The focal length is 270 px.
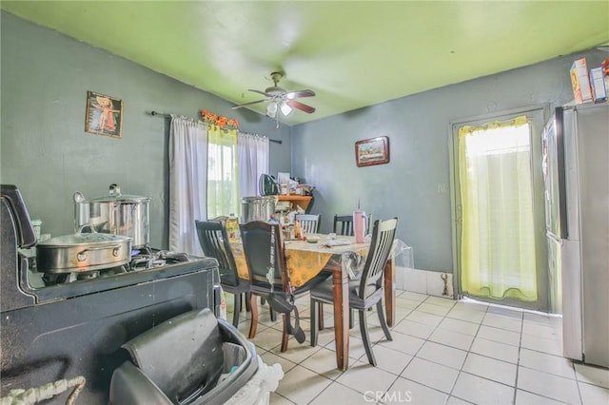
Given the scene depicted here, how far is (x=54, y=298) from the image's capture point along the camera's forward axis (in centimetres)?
64

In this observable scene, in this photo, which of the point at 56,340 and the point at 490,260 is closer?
the point at 56,340

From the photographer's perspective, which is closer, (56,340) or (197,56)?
(56,340)

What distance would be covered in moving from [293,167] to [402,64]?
235cm

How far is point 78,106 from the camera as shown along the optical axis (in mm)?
2246

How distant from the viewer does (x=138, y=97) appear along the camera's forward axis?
104 inches

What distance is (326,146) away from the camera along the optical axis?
13.6ft

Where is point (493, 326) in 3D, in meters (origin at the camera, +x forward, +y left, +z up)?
(2.36, -1.65, -1.09)

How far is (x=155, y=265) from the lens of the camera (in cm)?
97

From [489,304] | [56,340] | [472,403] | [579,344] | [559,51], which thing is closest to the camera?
[56,340]

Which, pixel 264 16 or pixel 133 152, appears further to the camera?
pixel 133 152

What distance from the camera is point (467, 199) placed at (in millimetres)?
2943

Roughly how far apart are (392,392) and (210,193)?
8.62ft

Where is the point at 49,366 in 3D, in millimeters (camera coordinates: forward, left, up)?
(635, 602, -387)

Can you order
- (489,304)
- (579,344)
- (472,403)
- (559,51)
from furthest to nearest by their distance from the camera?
(489,304) → (559,51) → (579,344) → (472,403)

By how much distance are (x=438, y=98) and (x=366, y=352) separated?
2.86 m

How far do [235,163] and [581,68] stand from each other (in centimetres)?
329

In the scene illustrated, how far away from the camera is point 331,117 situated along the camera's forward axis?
13.5 ft

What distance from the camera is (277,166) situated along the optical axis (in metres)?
4.27

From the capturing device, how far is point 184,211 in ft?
9.59

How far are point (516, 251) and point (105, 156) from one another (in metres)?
4.01

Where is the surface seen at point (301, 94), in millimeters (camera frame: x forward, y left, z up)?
(2473, 31, 991)

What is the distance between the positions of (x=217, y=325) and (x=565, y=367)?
2242 millimetres
